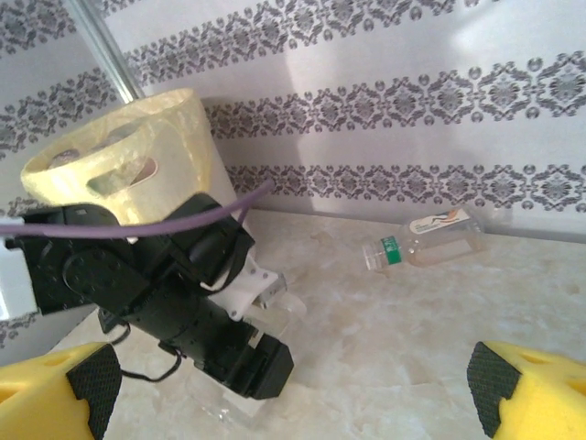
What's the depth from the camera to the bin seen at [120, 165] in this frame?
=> 42.9 centimetres
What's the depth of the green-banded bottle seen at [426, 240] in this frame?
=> 49.0 centimetres
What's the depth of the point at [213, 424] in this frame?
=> 42.7 centimetres
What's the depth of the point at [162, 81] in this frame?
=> 71.9 centimetres
